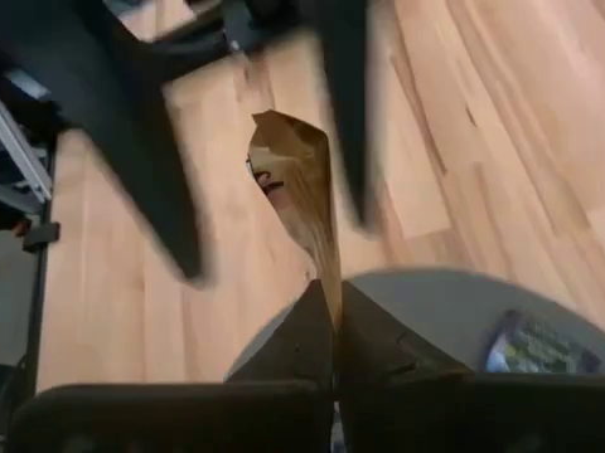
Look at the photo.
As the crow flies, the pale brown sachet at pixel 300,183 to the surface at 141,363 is 37.1 cm.
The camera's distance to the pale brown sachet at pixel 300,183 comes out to 10.8 cm.
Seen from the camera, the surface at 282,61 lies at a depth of 48.9 cm.
